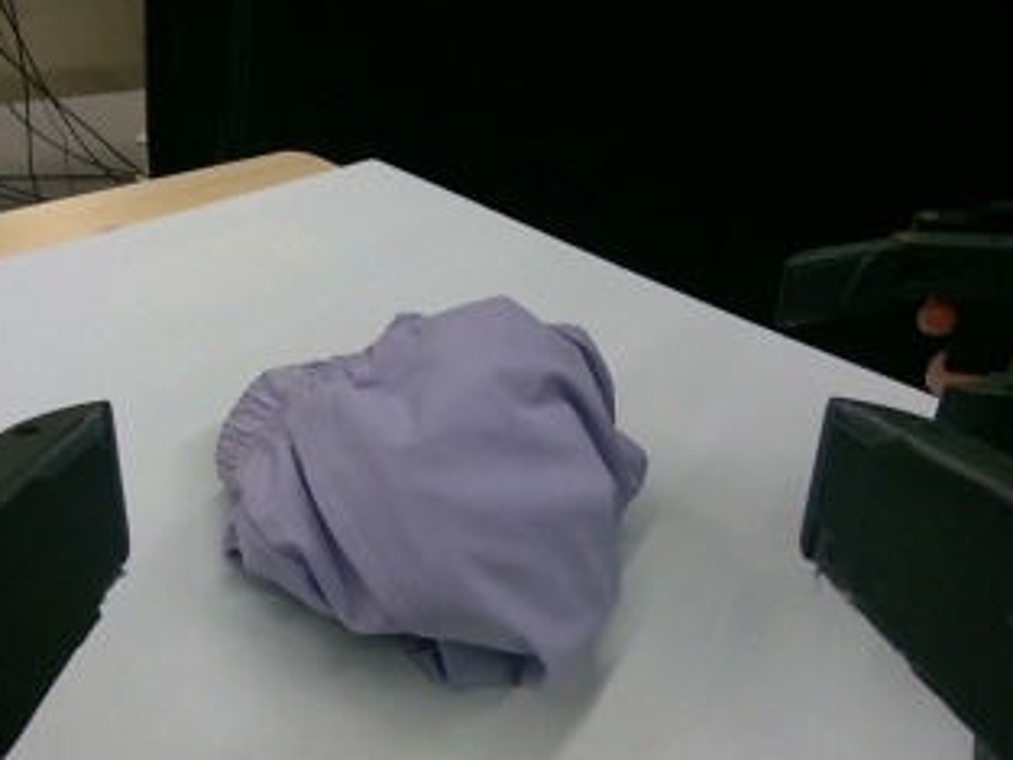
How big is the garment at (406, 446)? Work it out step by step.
Actual size ≈ 15.0 cm
Opposite edges: (272, 372), (620, 565)
Size in the image = sqrt((620 - 272)^2 + (565 - 372)^2) = 398 px
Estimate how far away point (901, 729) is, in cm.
25.5
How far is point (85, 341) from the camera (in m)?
0.364
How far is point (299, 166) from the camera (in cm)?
66.8
